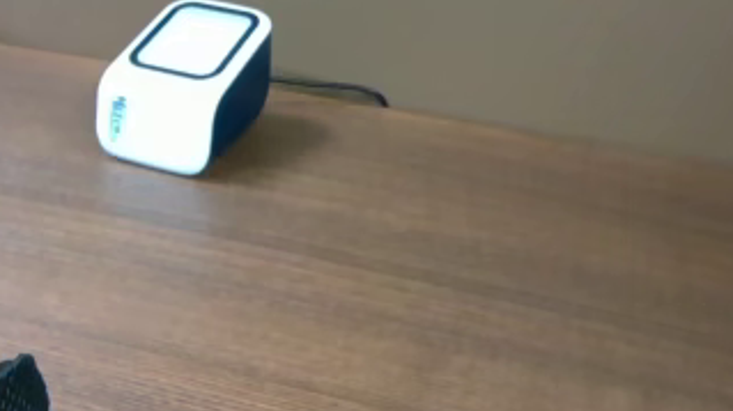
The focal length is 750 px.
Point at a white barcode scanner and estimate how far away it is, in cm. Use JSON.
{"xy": [184, 83], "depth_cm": 49.5}
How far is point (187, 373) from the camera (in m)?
0.344
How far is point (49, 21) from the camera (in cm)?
68.6
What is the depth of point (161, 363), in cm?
34.9
